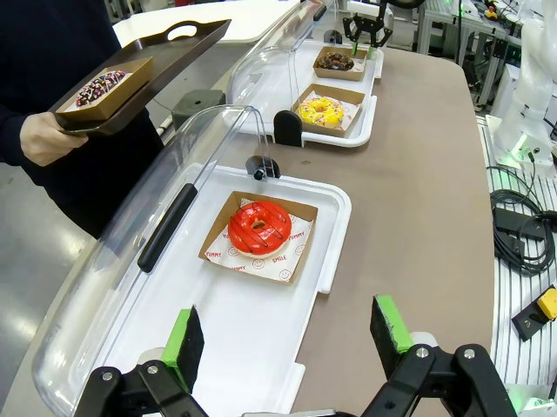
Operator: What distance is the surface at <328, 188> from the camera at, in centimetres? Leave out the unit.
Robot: 50.0
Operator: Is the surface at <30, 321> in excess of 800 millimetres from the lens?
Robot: Yes.
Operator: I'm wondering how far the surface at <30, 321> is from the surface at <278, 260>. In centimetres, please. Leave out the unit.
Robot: 176.5
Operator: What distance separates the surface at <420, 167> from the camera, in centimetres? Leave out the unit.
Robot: 54.7
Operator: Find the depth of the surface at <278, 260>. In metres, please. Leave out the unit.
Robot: 0.447
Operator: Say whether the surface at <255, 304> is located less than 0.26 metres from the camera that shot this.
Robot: No.
